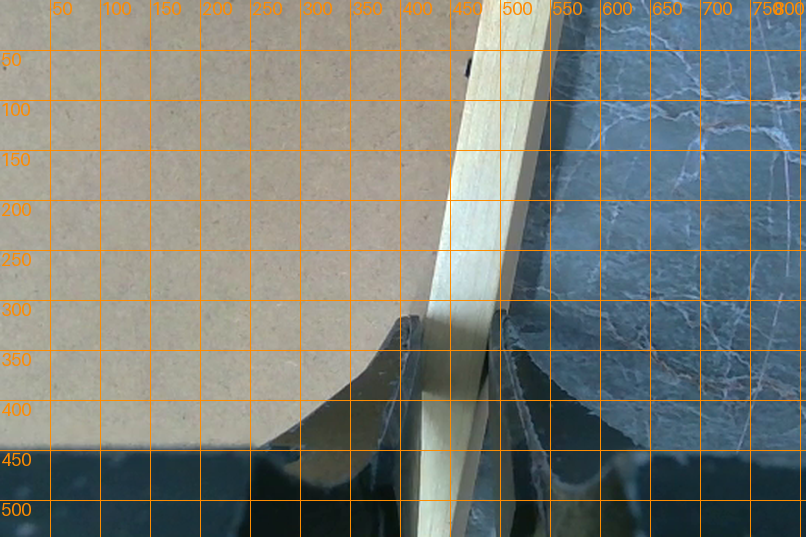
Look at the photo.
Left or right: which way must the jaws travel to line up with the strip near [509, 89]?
Right
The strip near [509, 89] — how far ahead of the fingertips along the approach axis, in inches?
1.4 inches
